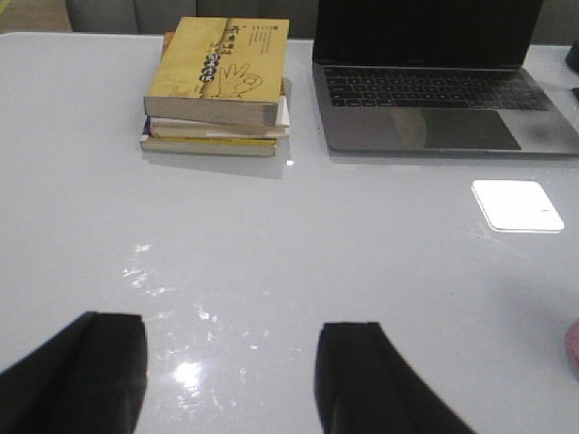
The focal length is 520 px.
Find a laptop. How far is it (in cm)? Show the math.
Location: (416, 75)
Endpoints: (314, 77), (530, 77)
Apparent size = 530 - 314 = 216 px
True size ≈ 29.9 cm
Depth = focal length * true size / apparent size = 520 * 29.9 / 216 = 72.0 cm
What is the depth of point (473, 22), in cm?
71.2
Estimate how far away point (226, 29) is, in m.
0.677
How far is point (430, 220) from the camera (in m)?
0.526
